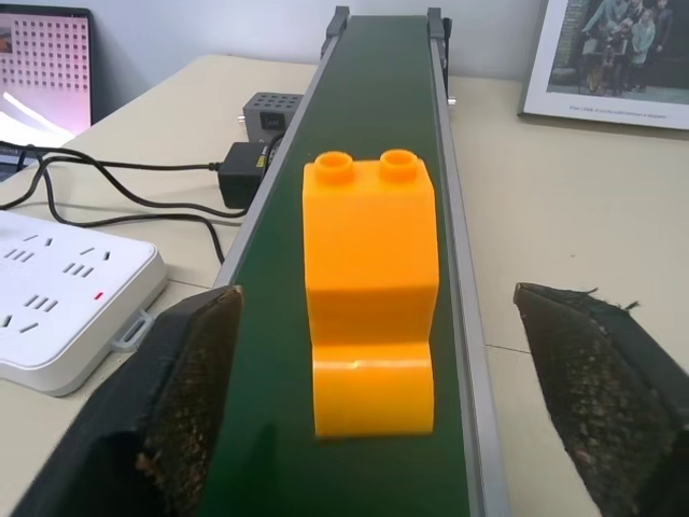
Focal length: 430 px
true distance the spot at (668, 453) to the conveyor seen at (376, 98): 287 mm.
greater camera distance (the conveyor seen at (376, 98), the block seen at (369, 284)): The conveyor.
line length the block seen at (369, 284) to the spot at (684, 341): 218 mm.
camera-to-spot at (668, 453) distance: 57 mm.
